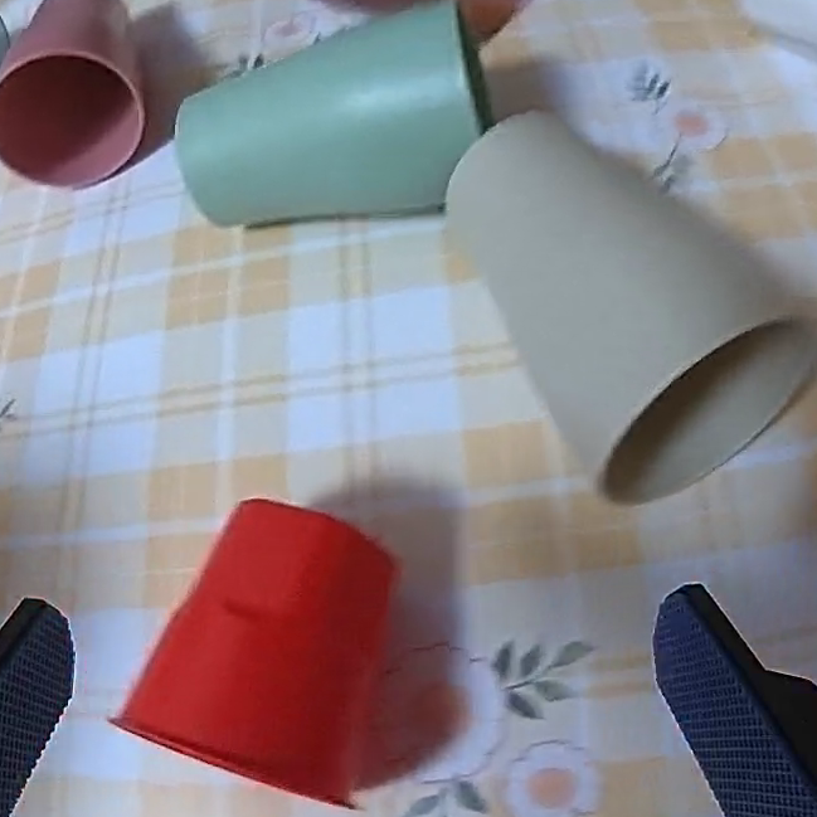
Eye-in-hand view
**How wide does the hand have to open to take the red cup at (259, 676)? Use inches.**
2.0

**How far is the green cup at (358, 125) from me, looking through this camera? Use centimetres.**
23.4

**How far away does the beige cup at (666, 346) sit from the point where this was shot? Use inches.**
6.3

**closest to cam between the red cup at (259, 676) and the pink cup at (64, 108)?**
red cup

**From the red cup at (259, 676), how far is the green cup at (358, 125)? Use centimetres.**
16.5

